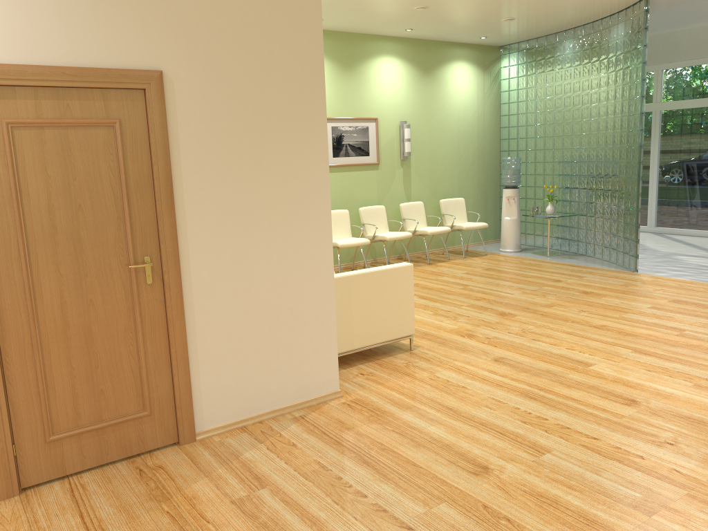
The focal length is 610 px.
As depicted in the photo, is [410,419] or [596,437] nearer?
[596,437]

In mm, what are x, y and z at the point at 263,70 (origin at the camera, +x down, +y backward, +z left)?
(-1151, -3613, 536)

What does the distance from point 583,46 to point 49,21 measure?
7887 millimetres

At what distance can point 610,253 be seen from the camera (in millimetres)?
8638

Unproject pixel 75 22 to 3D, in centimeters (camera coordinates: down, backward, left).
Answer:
(-120, -302, 137)

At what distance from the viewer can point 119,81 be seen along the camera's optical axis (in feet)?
10.3

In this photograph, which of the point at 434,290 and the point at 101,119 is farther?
the point at 434,290

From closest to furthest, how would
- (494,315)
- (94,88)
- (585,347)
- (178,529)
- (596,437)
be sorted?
(178,529)
(94,88)
(596,437)
(585,347)
(494,315)

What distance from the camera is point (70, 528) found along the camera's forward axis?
2.82 metres

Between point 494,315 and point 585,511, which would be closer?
point 585,511

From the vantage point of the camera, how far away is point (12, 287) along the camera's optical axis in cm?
301

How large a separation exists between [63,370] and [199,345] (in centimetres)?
73

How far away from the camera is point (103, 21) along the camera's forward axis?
309cm

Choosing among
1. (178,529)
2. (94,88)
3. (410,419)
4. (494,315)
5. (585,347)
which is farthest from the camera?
(494,315)

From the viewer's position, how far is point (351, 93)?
29.0ft

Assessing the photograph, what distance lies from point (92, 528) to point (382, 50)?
7.78m

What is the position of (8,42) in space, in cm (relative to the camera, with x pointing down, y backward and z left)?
(-104, -287, 162)

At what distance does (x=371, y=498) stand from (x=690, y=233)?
32.6ft

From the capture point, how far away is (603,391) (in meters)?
4.13

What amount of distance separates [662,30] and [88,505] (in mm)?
11126

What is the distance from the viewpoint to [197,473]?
3264 mm

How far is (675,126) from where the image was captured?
35.4ft

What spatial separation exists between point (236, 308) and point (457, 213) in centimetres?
678
